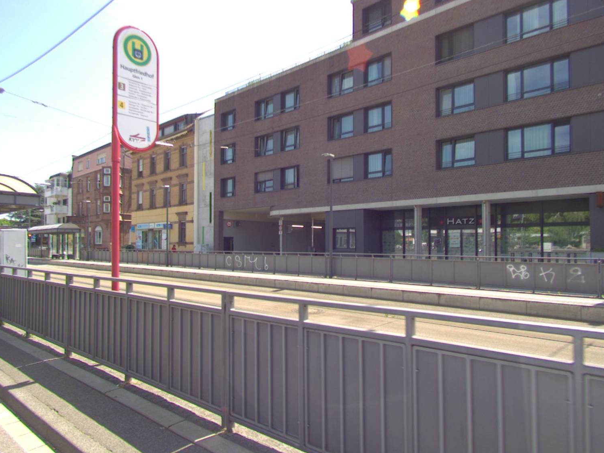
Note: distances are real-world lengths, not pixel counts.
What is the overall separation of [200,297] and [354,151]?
56.9 ft

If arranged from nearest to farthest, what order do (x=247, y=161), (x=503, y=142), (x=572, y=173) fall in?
(x=572, y=173)
(x=503, y=142)
(x=247, y=161)

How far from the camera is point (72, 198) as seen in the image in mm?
60500

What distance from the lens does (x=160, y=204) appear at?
43065mm

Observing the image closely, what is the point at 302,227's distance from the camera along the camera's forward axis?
35.8m

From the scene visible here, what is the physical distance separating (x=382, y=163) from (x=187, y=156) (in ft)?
72.2

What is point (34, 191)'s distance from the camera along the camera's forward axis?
10375 millimetres

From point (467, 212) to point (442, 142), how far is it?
4.24 metres

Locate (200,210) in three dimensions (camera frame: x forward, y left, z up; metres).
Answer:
(38.40, 9.84, 1.49)

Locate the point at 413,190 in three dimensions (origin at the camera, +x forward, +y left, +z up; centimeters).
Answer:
(2372, -644, 205)

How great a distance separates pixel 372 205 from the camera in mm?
25498

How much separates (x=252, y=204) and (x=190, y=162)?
414 inches

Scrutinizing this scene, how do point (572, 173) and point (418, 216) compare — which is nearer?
point (572, 173)

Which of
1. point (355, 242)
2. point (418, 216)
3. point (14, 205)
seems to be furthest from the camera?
point (355, 242)

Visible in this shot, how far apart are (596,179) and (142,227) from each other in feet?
136

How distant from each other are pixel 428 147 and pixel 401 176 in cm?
217

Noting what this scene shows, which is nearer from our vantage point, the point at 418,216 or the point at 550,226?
the point at 550,226

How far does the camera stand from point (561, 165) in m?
19.0

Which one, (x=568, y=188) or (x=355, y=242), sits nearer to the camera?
(x=568, y=188)

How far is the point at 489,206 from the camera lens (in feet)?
70.2

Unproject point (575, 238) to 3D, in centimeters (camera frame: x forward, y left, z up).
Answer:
(2038, -1347, -60)

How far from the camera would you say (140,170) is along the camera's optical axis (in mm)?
46801

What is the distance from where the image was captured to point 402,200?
79.3 feet
